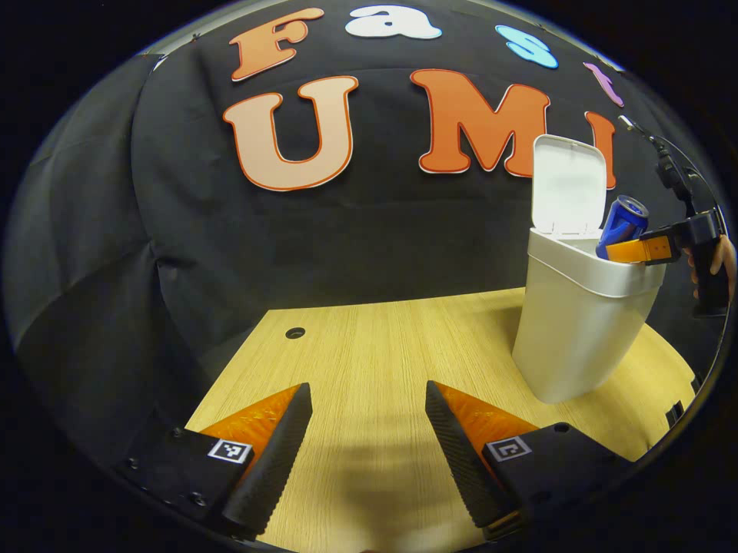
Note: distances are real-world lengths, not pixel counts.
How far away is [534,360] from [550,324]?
0.102 meters

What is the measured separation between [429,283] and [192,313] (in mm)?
630

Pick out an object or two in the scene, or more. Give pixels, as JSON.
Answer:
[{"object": "open bin", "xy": [581, 322]}]

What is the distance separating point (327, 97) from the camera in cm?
35.8

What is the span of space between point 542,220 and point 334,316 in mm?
541

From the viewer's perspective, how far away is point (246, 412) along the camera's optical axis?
3.83 inches

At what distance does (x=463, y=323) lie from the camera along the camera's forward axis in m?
0.563

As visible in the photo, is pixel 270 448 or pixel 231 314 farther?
pixel 231 314

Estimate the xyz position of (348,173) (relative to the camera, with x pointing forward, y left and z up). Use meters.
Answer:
(0.464, 0.041, 0.242)

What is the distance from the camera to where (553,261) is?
0.879 ft

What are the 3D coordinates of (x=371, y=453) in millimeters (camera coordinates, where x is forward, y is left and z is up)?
(268, -6, -289)

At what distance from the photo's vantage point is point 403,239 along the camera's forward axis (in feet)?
1.839

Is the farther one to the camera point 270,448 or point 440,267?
point 440,267

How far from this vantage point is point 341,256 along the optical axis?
582mm

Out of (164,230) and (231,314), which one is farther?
(231,314)

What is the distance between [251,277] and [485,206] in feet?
2.016

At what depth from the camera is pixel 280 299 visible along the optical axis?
643mm

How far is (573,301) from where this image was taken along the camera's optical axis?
231 millimetres
